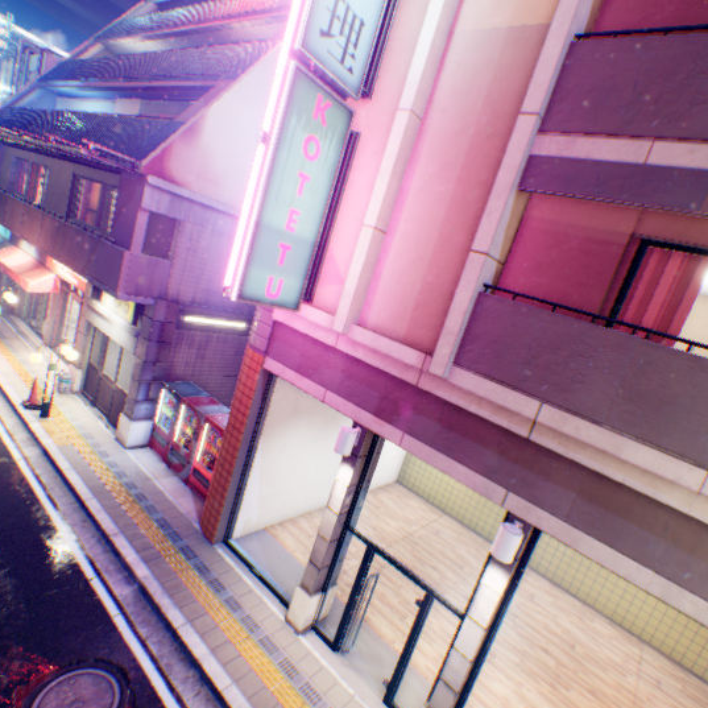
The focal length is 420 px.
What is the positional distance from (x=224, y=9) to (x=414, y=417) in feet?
59.7

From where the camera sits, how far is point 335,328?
709 centimetres

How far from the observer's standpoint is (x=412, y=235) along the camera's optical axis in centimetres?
664

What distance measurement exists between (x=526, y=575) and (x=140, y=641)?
9.94m

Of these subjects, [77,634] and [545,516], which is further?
[77,634]

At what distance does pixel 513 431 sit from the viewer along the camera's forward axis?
17.8 feet

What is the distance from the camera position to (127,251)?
1069 centimetres

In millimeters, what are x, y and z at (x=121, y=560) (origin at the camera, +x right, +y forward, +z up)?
(-4600, 8453, -4144)

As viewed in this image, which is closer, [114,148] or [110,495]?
[110,495]

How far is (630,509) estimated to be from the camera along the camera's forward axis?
15.3 ft

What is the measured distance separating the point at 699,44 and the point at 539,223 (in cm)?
257

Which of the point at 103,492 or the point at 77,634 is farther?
the point at 103,492

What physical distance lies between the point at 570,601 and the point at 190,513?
1038cm

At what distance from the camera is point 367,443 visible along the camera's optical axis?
723 cm

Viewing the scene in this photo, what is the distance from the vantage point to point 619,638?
1021 centimetres

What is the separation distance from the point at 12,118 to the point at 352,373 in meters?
21.5

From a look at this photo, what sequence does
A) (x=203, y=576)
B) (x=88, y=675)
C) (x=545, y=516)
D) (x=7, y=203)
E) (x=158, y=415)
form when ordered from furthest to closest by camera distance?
(x=7, y=203) > (x=158, y=415) > (x=203, y=576) > (x=88, y=675) > (x=545, y=516)

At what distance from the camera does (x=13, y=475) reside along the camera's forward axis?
1008 cm

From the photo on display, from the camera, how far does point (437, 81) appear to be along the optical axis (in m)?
6.51

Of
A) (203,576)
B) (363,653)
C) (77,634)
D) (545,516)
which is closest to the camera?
(545,516)

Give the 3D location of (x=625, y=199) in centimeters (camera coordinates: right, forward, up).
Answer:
(308, 472, 174)

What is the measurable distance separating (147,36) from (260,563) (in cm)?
2206

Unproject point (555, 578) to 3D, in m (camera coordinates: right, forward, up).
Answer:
(5.87, 11.75, -6.51)
